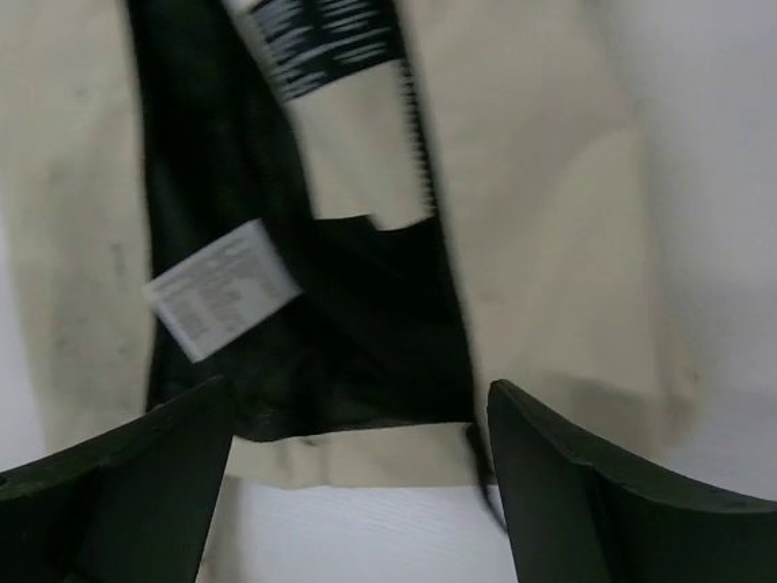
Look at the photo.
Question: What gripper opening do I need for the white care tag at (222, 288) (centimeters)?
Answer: 4 centimeters

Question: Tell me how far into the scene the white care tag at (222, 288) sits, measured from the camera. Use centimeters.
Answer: 24 centimeters

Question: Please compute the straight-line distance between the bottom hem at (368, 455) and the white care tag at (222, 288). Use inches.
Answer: 4 inches

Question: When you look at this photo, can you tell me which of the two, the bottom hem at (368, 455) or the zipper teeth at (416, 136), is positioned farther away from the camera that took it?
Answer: the bottom hem

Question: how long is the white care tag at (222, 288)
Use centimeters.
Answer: 6 centimeters

